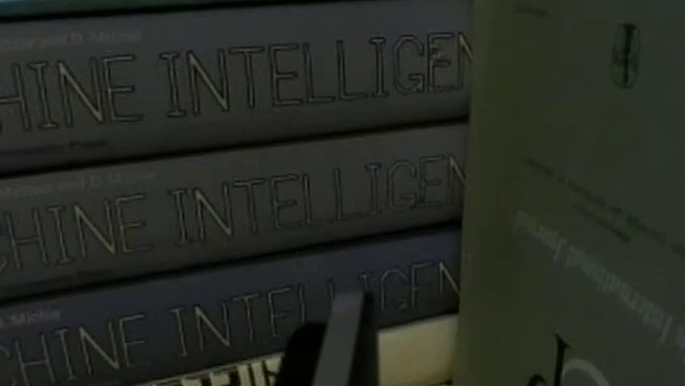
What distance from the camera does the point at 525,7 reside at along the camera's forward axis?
0.26 metres

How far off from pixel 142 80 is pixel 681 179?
0.16 metres

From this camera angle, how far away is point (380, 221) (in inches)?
12.07

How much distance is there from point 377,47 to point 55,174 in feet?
0.34

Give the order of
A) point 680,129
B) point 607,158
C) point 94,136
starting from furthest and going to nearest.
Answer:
1. point 94,136
2. point 607,158
3. point 680,129

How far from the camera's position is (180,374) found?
0.31 metres

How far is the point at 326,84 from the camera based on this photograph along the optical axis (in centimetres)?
28.3

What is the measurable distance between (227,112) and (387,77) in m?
0.05

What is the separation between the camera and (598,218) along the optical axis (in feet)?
0.72

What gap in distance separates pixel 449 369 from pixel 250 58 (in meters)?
0.14

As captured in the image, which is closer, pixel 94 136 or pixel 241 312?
pixel 94 136

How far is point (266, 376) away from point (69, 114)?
111mm

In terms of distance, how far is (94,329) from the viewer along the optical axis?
0.960 feet

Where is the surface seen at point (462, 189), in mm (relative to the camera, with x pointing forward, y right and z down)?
(311, 43, -1)

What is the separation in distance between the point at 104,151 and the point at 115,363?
72 millimetres

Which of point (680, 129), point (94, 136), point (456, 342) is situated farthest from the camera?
point (456, 342)

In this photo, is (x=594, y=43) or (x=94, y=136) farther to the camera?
(x=94, y=136)

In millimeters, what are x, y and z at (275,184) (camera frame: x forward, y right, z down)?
(292, -21, -3)

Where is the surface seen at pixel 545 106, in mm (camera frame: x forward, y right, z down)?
(247, 57, -24)

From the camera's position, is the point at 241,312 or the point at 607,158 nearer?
the point at 607,158

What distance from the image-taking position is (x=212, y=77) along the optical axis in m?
0.27

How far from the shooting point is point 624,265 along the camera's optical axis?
8.21 inches

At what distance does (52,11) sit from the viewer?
0.850 ft
